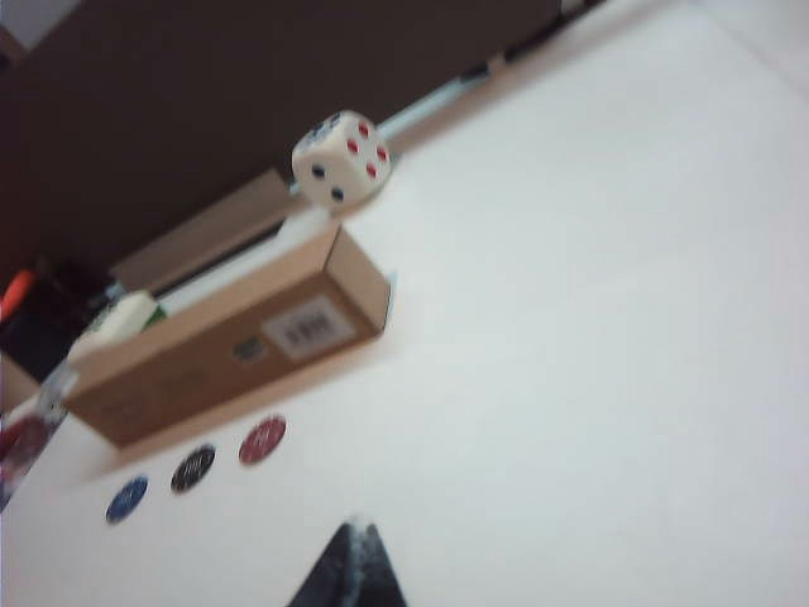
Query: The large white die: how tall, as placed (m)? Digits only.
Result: 0.079
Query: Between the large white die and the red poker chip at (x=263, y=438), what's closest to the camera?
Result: red poker chip
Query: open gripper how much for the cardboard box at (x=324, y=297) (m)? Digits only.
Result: 0.080
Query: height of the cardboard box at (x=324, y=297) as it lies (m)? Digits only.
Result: 0.066
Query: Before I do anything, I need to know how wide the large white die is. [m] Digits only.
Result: 0.104
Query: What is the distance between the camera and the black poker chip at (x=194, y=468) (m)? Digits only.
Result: 0.412
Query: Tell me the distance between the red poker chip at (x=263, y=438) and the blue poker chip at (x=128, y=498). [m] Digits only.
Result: 0.134
